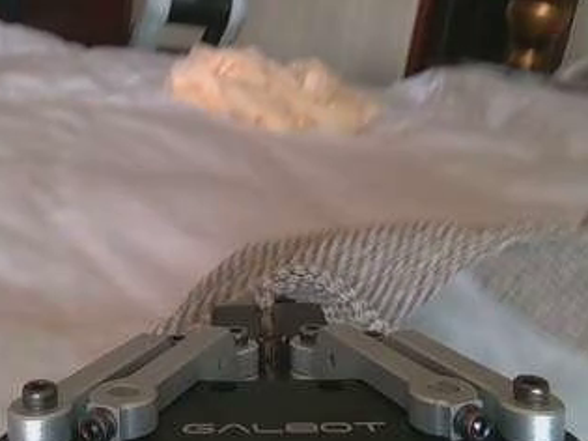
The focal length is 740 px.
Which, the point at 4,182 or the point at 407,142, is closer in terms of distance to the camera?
the point at 4,182

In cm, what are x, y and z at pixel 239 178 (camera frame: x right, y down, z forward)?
(-6.3, -4.9, 84.9)

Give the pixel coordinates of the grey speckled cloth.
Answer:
(406, 260)

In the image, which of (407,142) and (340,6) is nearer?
(407,142)

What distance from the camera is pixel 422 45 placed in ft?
12.775

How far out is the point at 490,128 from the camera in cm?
153.4

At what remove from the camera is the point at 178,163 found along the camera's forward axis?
856 millimetres

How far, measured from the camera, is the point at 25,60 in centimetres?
130.5

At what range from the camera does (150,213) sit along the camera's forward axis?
0.681 meters

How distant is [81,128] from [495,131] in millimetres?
884

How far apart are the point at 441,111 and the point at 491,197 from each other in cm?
76.5

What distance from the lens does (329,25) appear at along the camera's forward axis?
3794 millimetres

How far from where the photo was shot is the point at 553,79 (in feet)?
8.067

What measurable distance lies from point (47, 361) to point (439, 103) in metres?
1.468

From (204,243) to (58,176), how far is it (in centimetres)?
18.9

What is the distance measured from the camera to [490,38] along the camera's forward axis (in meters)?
3.742

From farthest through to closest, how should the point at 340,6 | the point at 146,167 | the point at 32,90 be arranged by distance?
1. the point at 340,6
2. the point at 32,90
3. the point at 146,167

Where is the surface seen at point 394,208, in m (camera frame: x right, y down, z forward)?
(0.115, -0.015, 0.866)
